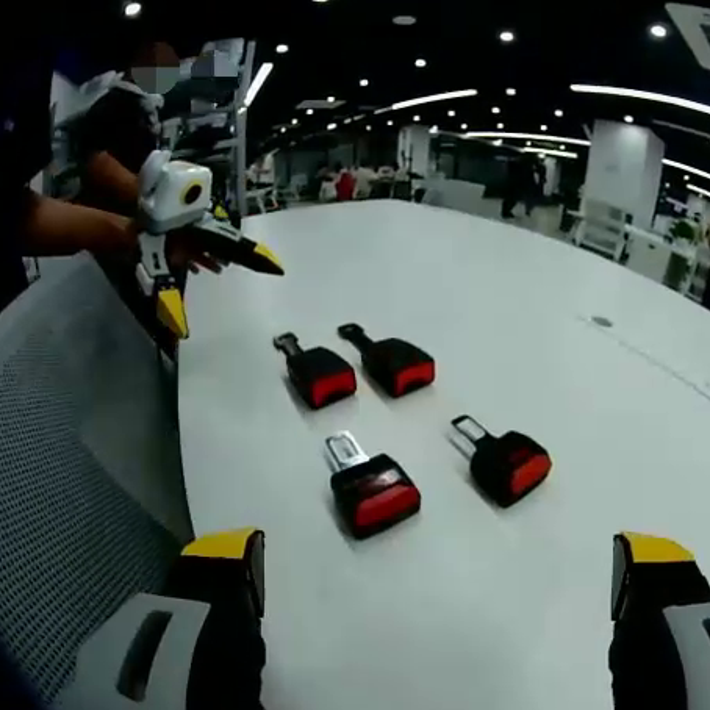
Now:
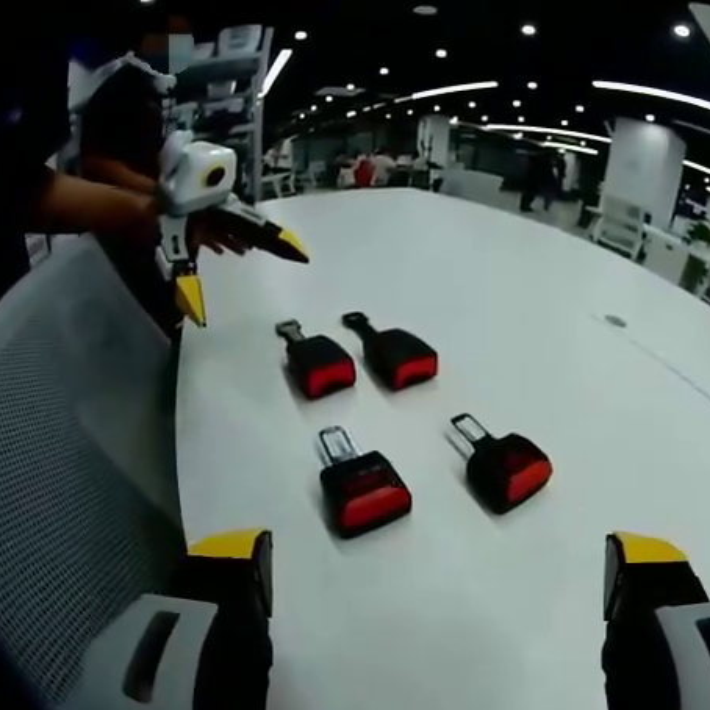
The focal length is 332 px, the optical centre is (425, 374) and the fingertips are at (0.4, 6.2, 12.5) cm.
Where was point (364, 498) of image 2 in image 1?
[375, 499]
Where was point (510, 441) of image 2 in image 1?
[510, 439]
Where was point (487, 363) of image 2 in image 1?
[480, 367]
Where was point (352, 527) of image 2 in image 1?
[365, 528]
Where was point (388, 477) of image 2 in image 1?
[397, 478]
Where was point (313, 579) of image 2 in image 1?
[325, 582]
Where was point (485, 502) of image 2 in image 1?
[490, 498]
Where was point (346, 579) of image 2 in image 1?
[357, 581]
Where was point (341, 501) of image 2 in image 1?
[353, 503]
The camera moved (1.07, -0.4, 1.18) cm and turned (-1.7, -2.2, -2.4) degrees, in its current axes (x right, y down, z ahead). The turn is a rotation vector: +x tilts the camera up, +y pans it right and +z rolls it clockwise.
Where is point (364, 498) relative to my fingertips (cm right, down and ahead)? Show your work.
Same point in image 1: (375, 499)
Lens distortion: small
Without the rotation = (375, 499) rotated by (1.7, 2.2, 2.4) degrees = (384, 485)
Parallax in x = 384 − 364 = 20 px
Pixels from centre = 384 − 425 = -41 px
Depth = (focal length × move right − pixels from centre × move ahead) / parallax = (332 × 1.07 − (-41) × 1.18) / 20 = (355.24 − (-48.38)) / 20 = 403.62 / 20 = 20.2 cm
Right of the camera ≈ -3.9 cm
Down from the camera ≈ 8.0 cm
From the fingertips = (right, down, depth) − fingertips = (-3.9, 8.0, 20.2) − (0.4, 6.2, 12.5) = (-4.3, 1.8, 7.7) cm
Between the fingers? no
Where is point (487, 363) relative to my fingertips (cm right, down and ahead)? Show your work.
Same point in image 1: (480, 367)
Lens distortion: small
Without the rotation = (480, 367) rotated by (1.7, 2.2, 2.4) degrees = (494, 360)
Parallax in x = 494 − 487 = 7 px, too small to triangulate
Estimated depth ≈ 36.3 cm
Right of the camera = (x − centre x) × depth / focal length = (487 − 425) × 36.3 / 332 = 6.8 cm
Down from the camera = (y − centre y) × depth / focal length = (363 − 374) × 36.3 / 332 = -1.2 cm
From the fingertips = (right, down, depth) − fingertips = (6.8, -1.2, 36.3) − (0.4, 6.2, 12.5) = (6.4, -7.4, 23.8) cm
Between the fingers? no
